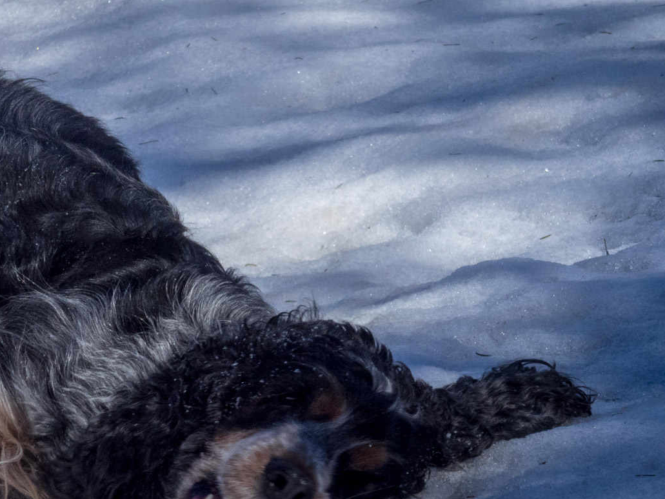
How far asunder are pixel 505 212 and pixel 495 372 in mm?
1546

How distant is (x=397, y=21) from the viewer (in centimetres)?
621

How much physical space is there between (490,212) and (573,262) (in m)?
0.51

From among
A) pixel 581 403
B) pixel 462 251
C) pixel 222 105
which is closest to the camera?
pixel 581 403

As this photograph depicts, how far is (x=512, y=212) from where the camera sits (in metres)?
4.70

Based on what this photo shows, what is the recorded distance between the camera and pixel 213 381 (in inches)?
113

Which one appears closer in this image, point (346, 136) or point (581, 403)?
point (581, 403)

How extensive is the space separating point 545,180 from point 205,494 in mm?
2611

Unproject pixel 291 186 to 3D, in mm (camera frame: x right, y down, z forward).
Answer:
(-188, -286, 4989)

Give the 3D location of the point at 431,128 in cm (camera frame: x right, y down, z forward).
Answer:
(47, -57, 528)

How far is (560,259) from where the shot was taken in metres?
4.36

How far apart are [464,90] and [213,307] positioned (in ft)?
8.76

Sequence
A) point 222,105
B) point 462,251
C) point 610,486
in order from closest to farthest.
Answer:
point 610,486 < point 462,251 < point 222,105

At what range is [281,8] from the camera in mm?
6335

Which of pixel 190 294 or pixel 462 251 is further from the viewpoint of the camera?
pixel 462 251

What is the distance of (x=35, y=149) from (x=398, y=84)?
8.04ft

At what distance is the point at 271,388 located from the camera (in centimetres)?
285

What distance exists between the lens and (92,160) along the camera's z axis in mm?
3933

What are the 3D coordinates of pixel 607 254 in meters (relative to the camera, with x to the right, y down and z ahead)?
(1.06, 0.02, 4.30)

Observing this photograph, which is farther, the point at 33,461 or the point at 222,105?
the point at 222,105

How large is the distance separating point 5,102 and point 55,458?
168 cm

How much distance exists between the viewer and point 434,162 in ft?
16.5

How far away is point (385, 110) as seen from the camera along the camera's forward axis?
554cm
